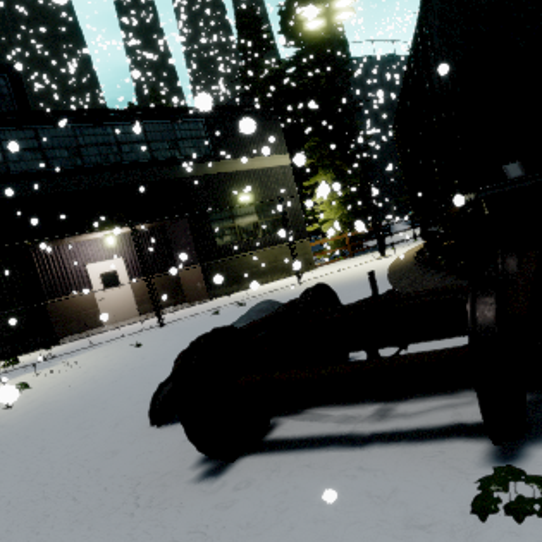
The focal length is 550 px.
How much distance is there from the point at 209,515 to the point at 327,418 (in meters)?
1.45

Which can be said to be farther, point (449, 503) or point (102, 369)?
point (102, 369)

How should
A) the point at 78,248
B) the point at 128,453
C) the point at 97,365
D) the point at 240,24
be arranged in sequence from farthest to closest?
the point at 240,24
the point at 78,248
the point at 97,365
the point at 128,453

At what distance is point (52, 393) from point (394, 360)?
7666 mm

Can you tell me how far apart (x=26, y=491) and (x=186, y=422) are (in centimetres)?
150

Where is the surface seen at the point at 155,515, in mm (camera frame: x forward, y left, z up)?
(3444, 708, -1545)

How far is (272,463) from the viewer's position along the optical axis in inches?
150

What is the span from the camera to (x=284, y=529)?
2.85 metres

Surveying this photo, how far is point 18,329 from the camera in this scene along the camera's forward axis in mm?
19117

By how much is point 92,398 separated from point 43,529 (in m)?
4.81

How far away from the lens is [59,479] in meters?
4.61

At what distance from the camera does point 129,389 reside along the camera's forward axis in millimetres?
8092

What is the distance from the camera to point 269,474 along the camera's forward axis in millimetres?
3640

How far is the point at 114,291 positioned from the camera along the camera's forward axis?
23158 mm

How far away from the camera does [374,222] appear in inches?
897

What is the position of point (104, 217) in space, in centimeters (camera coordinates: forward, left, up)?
(2012, 559, 172)

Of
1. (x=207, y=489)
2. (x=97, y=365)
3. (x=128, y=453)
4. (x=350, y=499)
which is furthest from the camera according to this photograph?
(x=97, y=365)

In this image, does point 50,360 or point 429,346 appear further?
point 50,360

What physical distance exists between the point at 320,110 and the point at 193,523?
28472 millimetres

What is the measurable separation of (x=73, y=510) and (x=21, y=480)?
1.17 metres

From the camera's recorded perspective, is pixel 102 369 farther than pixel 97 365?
No

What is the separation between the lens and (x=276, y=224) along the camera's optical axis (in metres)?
25.8

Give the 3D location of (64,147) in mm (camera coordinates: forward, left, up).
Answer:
(20909, 7060, 4213)
